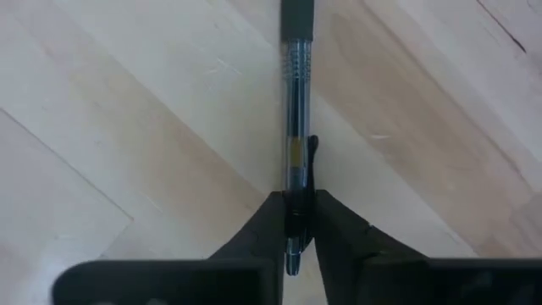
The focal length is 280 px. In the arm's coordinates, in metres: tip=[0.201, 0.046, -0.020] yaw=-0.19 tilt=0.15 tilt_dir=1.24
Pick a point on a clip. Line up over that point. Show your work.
Clip: pixel (312, 152)
Spot straight below the gripper: (298, 200)
Error right in the picture ≈ 0.004 m
Error up in the picture ≈ 0.020 m
Picture right, in the arm's axes = (cos(yaw), sin(yaw)) = (cos(-0.19), sin(-0.19)) = (0.982, -0.189)
Picture up, in the arm's axes = (-sin(yaw), cos(yaw)) = (0.189, 0.982)
Move = error right × picture right + error up × picture up = 0.004 × (0.982, -0.189) + 0.020 × (0.189, 0.982) = (0.008, 0.019) m
New position = tip + move = (0.201, 0.046) + (0.008, 0.019) = (0.209, 0.065) m
Distance to move = √(0.008² + 0.019²) = 0.021 m
Already lined up (within 0.02 m)? 0.021 ≥ 0.02, so no
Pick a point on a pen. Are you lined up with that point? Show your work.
Pen: pixel (295, 127)
Spot straight below the gripper: (298, 200)
Error right in the picture ≈ -0.004 m
Error up in the picture ≈ 0.030 m
Picture right, in the arm's axes = (cos(yaw), sin(yaw)) = (cos(-0.19), sin(-0.19)) = (0.982, -0.189)
Picture up, in the arm's axes = (-sin(yaw), cos(yaw)) = (0.189, 0.982)
Move = error right × picture right + error up × picture up = -0.004 × (0.982, -0.189) + 0.030 × (0.189, 0.982) = (0.002, 0.030) m
New position = tip + move = (0.201, 0.046) + (0.002, 0.030) = (0.203, 0.076) m
Distance to move = √(0.002² + 0.030²) = 0.030 m
Lined up (within 0.02 m)? 0.030 ≥ 0.02, so no
